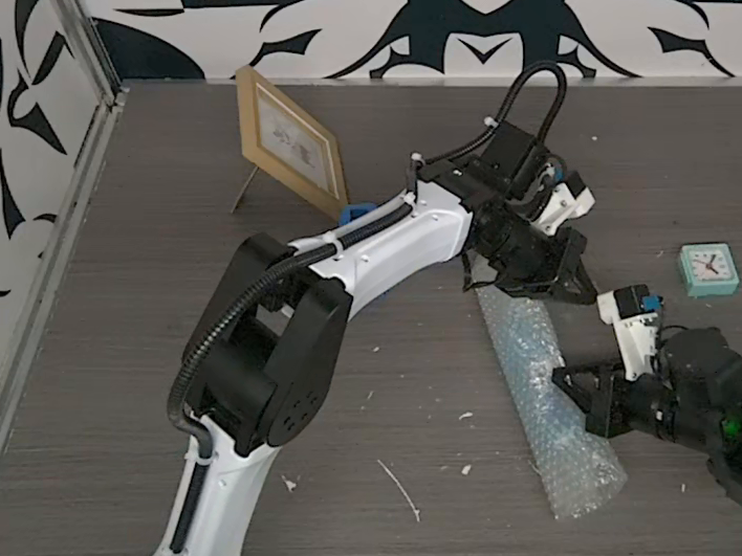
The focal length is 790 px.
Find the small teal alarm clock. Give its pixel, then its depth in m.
(708, 269), 1.002 m
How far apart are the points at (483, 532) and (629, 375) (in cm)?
22.9
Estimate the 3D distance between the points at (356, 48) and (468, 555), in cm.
71.7
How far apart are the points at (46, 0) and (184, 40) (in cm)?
19.2
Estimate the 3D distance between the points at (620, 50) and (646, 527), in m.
0.69
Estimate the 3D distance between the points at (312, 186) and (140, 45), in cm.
41.9
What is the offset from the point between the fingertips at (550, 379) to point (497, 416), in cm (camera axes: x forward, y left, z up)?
3.2, 5.6, -5.0
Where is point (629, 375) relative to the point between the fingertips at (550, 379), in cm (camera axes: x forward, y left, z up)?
-8.6, -6.6, 2.7
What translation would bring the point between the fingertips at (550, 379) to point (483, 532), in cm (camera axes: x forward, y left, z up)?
-4.1, 7.5, -14.8
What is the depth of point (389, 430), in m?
0.89
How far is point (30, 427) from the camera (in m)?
0.91
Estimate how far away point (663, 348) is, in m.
0.71
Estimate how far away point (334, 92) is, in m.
1.26
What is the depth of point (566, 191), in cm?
86.9
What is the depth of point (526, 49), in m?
1.24
